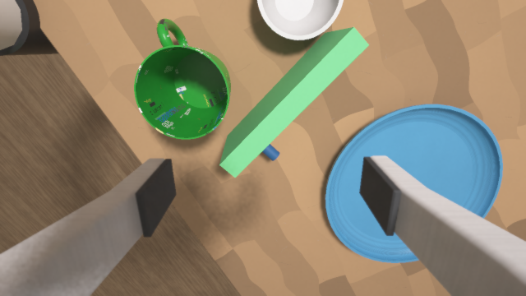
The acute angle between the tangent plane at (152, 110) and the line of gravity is 2 deg.
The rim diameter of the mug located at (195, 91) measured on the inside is 3 inches.
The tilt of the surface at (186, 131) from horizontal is 88 deg.
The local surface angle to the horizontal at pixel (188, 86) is 0 deg.
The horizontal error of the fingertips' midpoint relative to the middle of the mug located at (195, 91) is 3 inches.
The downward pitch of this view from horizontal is 70 deg.
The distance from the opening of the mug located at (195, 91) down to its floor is 4 inches.
